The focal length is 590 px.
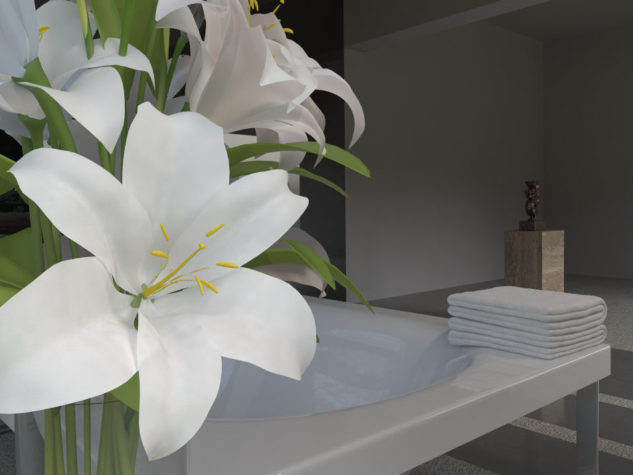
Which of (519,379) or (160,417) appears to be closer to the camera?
(160,417)

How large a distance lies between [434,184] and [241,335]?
6.00m

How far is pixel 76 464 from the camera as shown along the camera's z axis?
17.2 inches

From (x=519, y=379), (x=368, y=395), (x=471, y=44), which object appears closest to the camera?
(x=519, y=379)

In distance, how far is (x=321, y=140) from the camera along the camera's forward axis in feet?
1.40

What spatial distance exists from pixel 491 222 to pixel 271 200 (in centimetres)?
690

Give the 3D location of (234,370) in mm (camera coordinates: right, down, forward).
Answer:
(-343, 553, 2460)

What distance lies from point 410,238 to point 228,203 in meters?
5.67

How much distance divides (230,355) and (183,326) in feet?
0.12

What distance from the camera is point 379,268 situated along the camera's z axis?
566cm

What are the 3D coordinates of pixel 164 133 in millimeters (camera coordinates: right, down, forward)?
(-97, -66, 372)

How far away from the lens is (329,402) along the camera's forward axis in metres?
2.04

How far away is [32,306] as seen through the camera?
283mm

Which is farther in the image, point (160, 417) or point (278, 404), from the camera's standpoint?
point (278, 404)

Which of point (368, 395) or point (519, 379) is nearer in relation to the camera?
point (519, 379)

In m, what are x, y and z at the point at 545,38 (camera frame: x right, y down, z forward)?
(2.92, -2.54, 7.51)

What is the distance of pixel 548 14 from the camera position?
21.5ft

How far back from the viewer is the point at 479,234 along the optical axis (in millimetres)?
6793

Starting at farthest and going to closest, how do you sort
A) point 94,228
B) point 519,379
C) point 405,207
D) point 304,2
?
point 405,207 → point 304,2 → point 519,379 → point 94,228

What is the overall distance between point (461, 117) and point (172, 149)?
646 centimetres

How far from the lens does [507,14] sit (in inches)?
257

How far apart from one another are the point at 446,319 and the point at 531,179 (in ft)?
20.1

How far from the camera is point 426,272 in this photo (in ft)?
20.2
